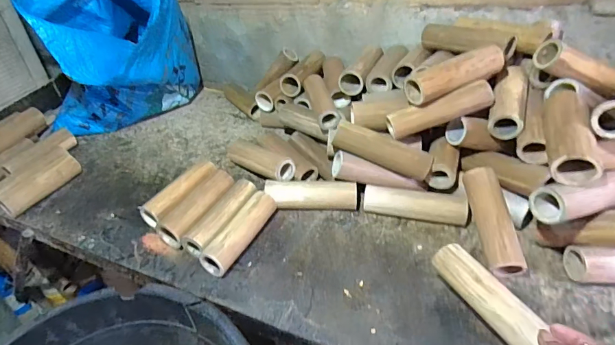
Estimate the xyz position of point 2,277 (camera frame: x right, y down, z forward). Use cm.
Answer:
(-102.3, 35.3, 122.3)

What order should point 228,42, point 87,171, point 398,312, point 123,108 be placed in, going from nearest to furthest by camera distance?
point 398,312 < point 87,171 < point 123,108 < point 228,42

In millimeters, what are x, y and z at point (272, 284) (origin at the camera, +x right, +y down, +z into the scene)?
(-59, 185, 649)

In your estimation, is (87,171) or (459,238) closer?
(459,238)

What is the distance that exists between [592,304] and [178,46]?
1012 mm

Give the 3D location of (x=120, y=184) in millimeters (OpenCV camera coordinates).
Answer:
(-440, 29, 880)

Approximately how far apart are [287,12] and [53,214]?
77.4 centimetres

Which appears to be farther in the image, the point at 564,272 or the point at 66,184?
the point at 66,184

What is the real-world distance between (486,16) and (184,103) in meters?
0.83

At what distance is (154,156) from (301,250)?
50.0cm

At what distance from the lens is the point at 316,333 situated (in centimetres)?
58.1

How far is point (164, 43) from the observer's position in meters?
0.93

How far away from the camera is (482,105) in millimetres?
719

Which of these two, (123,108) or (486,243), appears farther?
(123,108)

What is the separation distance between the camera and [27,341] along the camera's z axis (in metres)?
0.60

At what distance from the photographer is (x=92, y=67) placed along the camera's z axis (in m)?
0.83

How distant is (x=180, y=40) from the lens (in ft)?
3.36

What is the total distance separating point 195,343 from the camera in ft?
2.27

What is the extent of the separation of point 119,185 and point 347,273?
56.4 centimetres

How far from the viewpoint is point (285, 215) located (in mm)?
772

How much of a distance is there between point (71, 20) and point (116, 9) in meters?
0.12

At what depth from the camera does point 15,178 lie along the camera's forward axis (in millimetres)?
849

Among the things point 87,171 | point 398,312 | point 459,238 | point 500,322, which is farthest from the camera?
point 87,171
